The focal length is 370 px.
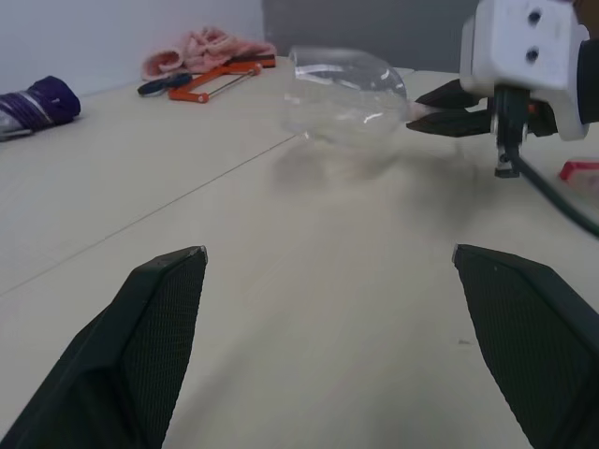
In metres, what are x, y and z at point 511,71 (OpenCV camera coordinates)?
(0.103, -0.076, 0.180)

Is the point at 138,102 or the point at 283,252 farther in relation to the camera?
the point at 138,102

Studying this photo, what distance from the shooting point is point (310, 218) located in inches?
10.51

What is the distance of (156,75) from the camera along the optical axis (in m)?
0.652

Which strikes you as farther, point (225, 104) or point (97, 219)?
point (225, 104)

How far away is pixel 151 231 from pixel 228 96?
1.138 feet

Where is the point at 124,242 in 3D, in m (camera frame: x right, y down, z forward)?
(-0.120, 0.012, 0.250)

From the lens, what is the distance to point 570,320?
0.202ft

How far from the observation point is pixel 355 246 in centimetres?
23.7

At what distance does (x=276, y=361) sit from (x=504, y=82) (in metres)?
0.176

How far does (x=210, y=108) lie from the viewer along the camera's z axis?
1.657 feet

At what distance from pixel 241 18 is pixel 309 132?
635mm

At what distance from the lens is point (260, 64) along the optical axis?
694 millimetres

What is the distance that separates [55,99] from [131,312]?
0.497m

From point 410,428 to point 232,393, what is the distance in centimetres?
7.2

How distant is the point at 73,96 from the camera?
1.519 ft

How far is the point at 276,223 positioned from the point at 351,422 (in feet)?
0.487

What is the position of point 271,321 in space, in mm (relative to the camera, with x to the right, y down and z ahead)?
(-15, 49, 188)

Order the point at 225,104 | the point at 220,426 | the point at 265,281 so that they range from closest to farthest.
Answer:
the point at 220,426, the point at 265,281, the point at 225,104

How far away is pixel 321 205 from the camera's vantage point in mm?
281

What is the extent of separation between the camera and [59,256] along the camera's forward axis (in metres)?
0.239

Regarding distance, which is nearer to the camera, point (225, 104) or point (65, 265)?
point (65, 265)

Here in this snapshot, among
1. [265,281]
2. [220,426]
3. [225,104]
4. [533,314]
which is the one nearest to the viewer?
[533,314]
